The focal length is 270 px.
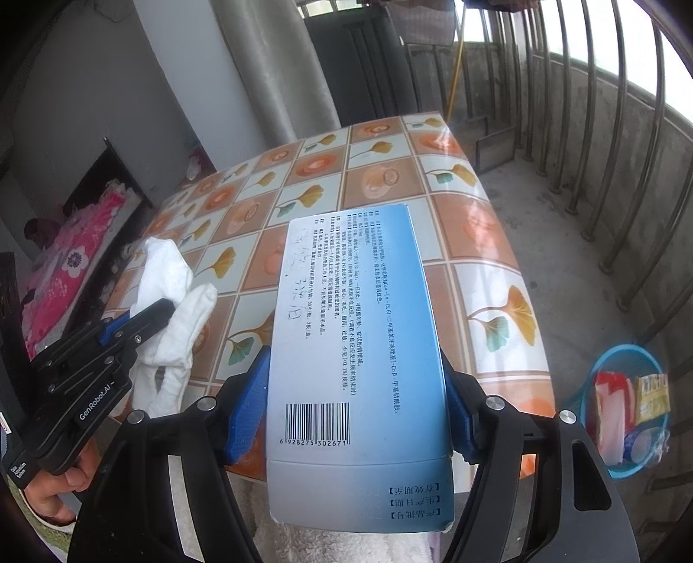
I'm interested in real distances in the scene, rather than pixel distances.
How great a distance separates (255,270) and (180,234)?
0.757ft

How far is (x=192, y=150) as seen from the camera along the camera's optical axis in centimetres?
103.0

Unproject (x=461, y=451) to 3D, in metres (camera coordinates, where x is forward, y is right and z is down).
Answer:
(0.067, 0.034, 0.052)

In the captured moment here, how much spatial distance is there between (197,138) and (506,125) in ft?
4.795

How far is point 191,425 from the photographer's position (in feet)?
0.200

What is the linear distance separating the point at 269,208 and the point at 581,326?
75.2cm

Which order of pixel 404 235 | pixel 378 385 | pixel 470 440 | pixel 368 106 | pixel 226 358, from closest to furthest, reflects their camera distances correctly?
pixel 470 440 < pixel 378 385 < pixel 404 235 < pixel 226 358 < pixel 368 106

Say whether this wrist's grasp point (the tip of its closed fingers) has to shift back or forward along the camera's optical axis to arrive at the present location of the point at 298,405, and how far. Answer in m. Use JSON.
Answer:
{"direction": "back", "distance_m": 0.039}

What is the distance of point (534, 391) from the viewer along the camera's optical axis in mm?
128

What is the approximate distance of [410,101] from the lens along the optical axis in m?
0.737

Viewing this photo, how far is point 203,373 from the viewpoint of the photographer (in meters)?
0.179

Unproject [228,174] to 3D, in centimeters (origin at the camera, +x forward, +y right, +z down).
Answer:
(45.8, -25.0, -22.2)

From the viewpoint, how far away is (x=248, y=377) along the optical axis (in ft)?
0.293

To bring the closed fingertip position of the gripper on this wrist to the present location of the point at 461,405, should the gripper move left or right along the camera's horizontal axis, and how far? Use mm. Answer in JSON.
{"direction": "right", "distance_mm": 34}

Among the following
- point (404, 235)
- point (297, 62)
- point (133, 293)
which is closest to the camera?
point (404, 235)

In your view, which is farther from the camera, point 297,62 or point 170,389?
point 297,62

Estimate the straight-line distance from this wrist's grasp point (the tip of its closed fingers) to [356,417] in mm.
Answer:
45

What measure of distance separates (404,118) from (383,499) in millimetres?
498

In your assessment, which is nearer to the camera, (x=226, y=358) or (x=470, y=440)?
(x=470, y=440)

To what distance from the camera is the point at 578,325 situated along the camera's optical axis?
1.660 ft

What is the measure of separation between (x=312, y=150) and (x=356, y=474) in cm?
44.0

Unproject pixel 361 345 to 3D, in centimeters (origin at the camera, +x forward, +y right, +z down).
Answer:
(10.0, 0.3, 2.3)

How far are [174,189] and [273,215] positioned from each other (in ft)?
5.778

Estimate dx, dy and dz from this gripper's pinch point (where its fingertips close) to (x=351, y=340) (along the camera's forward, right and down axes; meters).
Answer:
(-0.027, -0.002, -0.015)

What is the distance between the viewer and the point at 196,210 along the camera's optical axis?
1.315 feet

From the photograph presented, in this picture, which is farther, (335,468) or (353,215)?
(353,215)

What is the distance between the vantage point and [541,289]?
60.4 centimetres
